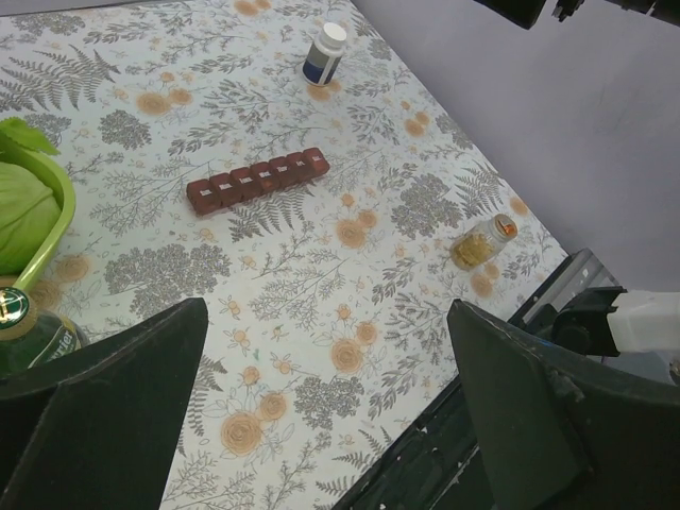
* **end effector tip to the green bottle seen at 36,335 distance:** 0.208 metres
